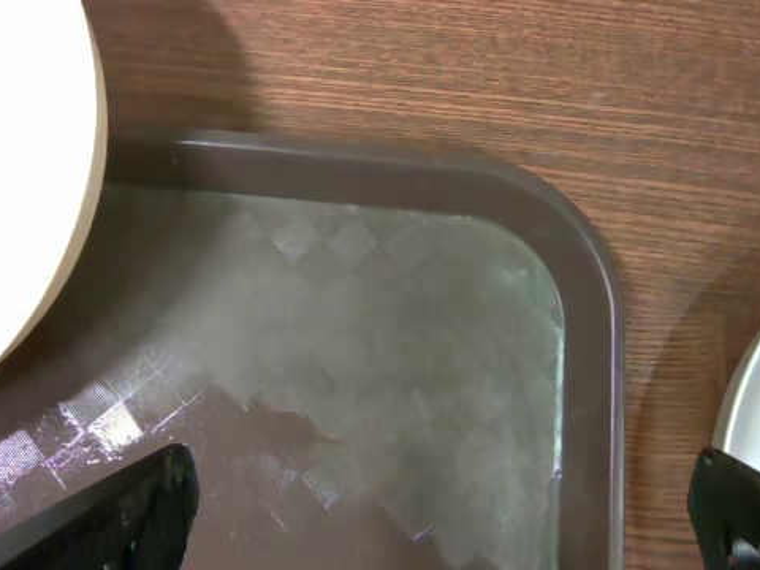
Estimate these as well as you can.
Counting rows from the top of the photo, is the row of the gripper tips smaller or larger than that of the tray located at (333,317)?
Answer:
larger
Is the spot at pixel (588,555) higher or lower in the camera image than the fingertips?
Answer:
lower
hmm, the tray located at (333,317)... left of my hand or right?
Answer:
left
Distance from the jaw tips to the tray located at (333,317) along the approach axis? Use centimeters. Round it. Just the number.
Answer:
7
